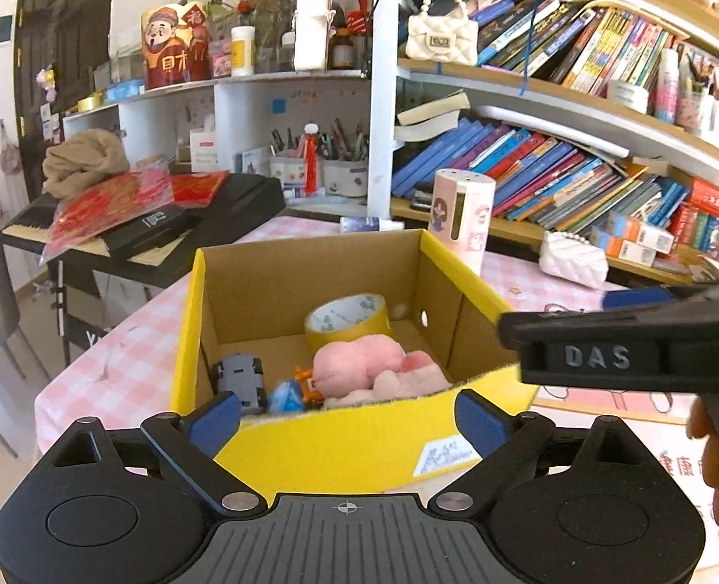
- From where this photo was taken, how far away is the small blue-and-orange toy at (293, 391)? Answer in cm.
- 28.2 cm
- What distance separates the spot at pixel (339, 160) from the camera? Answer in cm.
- 81.4 cm
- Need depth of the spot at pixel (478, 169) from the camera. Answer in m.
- 0.653 m
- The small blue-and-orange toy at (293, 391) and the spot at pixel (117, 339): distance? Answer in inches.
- 10.1 in
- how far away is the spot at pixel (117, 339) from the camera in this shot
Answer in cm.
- 37.0 cm
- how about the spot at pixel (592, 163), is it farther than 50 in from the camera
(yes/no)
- no
